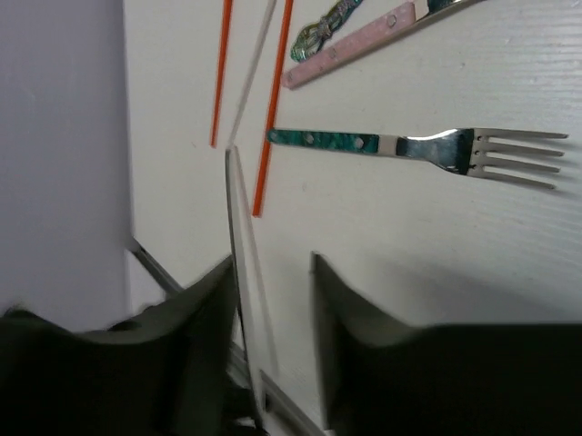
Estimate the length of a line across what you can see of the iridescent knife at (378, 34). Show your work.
Real span ~ 1.6 cm
Opposite edges: (372, 22), (383, 45)
Span in pixels = sqrt((383 - 372)**2 + (45 - 22)**2) = 25 px
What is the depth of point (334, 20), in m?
0.237
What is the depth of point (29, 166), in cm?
56.9
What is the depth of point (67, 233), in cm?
63.4
